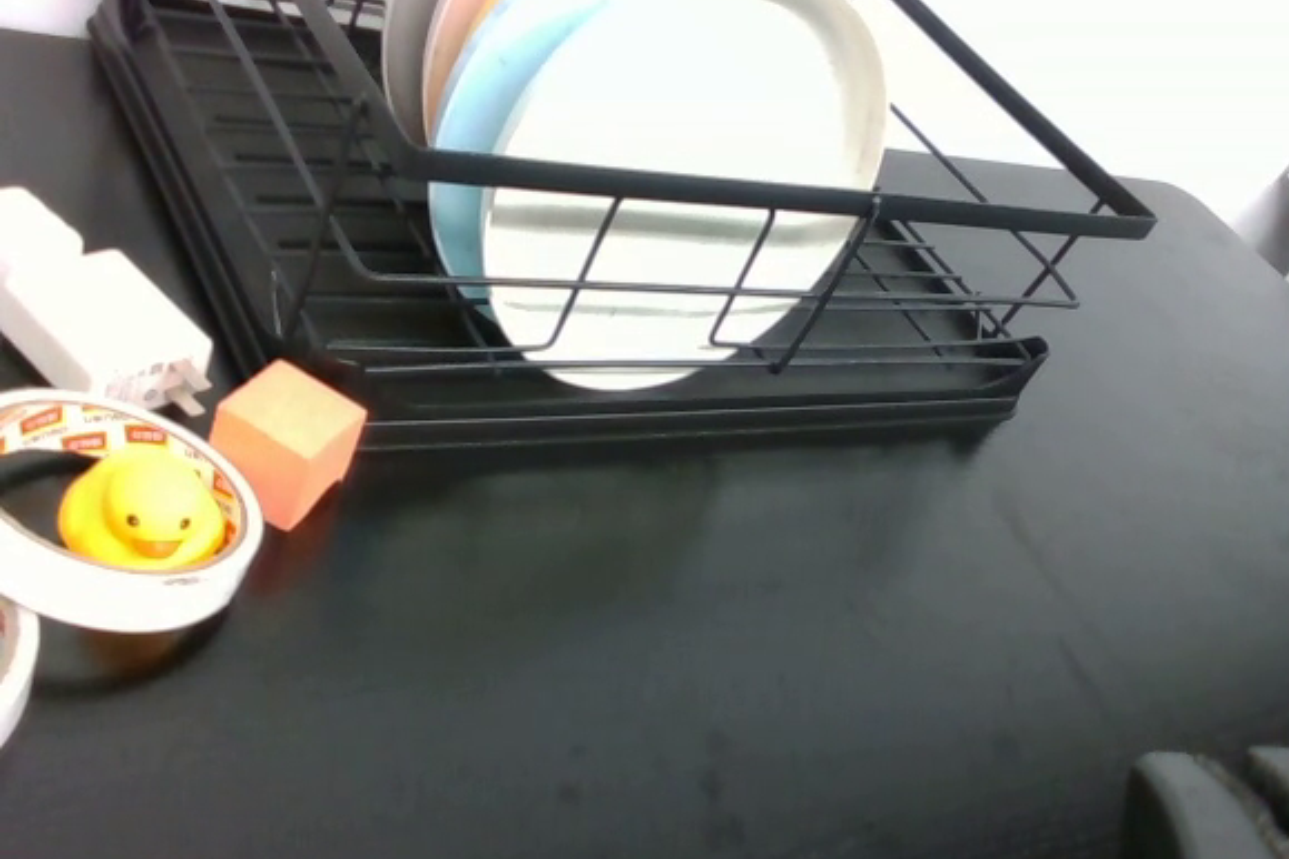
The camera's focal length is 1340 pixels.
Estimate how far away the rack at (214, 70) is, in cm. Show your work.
Actual size ≈ 46.7 cm
Edge pixels: (170, 205), (1143, 205)
Size in the image = 1143 − 170 = 973 px
Depth = focal length × actual size ÷ size in the image = 1340 × 46.7 ÷ 973 = 64.3 cm
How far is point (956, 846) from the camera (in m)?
0.499
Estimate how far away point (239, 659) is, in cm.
43.3
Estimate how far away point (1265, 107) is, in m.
1.247
